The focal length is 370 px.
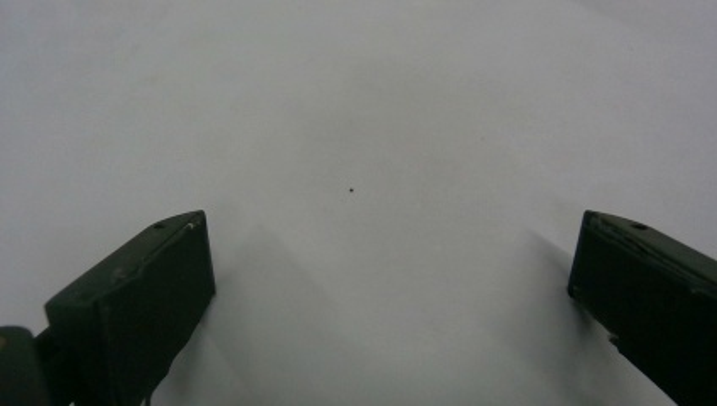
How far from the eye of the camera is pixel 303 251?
101mm

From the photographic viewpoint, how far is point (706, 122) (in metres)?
0.12

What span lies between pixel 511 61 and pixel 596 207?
5.9cm

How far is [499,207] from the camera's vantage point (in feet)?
0.35

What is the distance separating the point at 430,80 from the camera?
0.13 metres

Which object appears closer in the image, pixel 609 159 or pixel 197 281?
pixel 197 281

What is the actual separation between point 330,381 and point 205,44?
122 millimetres

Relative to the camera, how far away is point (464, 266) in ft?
0.33

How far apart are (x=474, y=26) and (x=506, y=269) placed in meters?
0.09

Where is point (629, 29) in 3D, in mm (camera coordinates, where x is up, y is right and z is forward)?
(65, 103, 137)

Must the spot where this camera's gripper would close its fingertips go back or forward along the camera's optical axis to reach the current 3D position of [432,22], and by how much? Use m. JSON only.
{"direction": "forward", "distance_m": 0.027}

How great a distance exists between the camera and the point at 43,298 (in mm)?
96

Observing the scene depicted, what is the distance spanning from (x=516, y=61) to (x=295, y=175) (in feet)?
0.29

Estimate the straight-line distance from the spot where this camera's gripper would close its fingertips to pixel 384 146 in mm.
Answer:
24

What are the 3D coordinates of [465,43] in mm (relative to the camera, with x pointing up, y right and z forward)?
(59, 40, 135)

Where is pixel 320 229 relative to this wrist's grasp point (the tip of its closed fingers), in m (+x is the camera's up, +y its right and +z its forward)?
(-0.001, -0.019, -0.008)

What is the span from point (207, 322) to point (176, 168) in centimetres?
4.8

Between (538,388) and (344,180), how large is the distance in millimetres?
73

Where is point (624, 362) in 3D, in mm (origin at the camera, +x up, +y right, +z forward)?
(-38, 63, 86)

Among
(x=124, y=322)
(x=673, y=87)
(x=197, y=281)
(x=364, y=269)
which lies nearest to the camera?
(x=124, y=322)

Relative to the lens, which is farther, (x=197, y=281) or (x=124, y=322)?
(x=197, y=281)

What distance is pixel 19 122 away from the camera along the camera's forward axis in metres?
0.12

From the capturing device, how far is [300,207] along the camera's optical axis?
0.351 feet

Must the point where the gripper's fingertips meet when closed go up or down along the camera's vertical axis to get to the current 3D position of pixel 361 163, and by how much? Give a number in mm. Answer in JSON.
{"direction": "up", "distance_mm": 19}

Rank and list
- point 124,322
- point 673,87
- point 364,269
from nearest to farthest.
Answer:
point 124,322
point 364,269
point 673,87

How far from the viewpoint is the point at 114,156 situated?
114 mm

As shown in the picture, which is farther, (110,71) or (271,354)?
(110,71)
